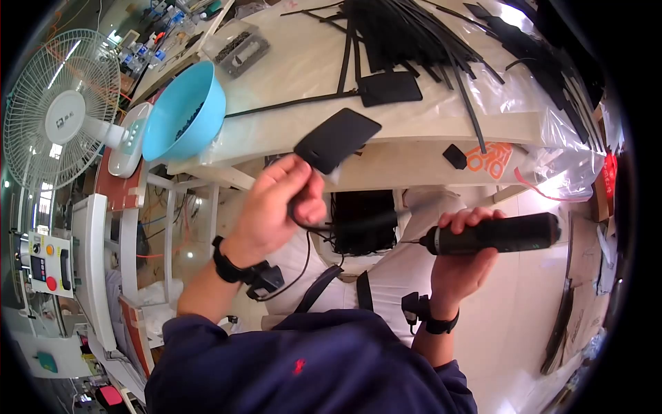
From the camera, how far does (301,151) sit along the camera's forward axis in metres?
0.24

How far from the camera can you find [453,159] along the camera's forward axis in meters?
0.55

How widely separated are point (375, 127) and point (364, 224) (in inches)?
26.23

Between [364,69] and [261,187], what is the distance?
0.27m

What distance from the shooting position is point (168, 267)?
1.14 metres

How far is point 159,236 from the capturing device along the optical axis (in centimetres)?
150.4

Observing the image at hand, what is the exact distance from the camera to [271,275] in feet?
0.87

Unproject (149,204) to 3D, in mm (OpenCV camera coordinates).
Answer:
(-1492, -2, 1591)

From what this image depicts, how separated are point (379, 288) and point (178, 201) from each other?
5.349ft

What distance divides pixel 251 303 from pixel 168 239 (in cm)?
69.2

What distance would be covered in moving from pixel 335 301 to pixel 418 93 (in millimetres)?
449

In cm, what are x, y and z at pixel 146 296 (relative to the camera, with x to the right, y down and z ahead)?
(-107.5, 60.9, 100.5)

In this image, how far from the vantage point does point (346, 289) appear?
1.538ft

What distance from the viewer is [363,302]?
1.412ft

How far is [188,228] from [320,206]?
146.3cm

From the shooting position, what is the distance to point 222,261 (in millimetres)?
256

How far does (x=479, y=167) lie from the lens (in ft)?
1.69

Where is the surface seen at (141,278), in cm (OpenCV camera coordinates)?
(-159.0, 69.3, 146.3)

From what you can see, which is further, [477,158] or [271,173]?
[477,158]
